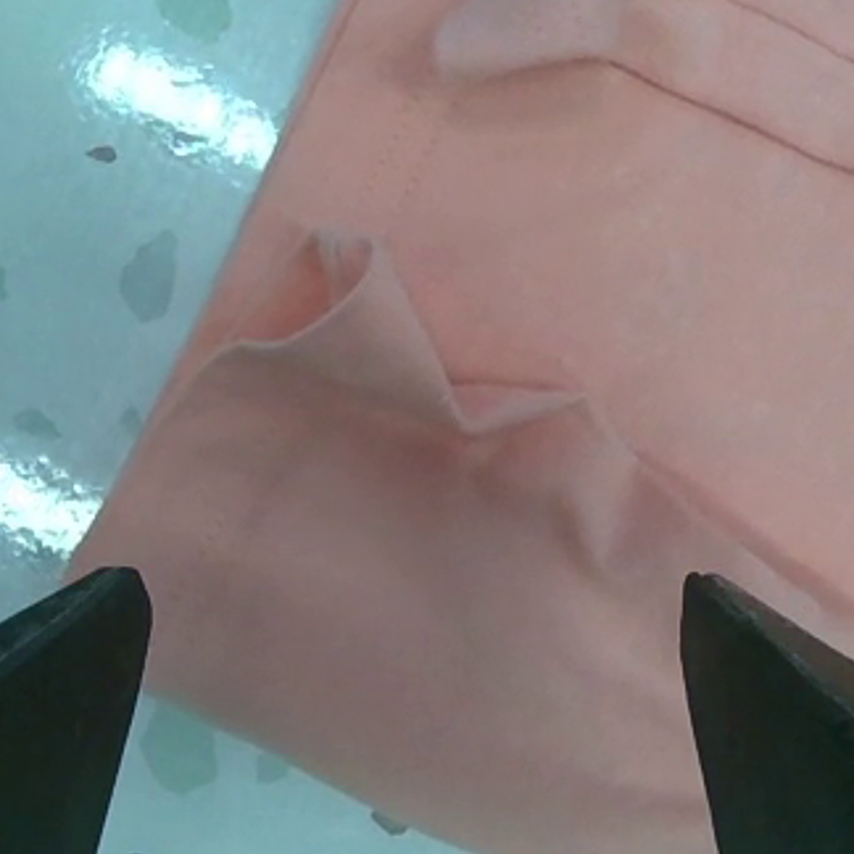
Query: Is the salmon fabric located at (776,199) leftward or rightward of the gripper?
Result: right
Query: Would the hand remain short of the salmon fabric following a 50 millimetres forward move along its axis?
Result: yes
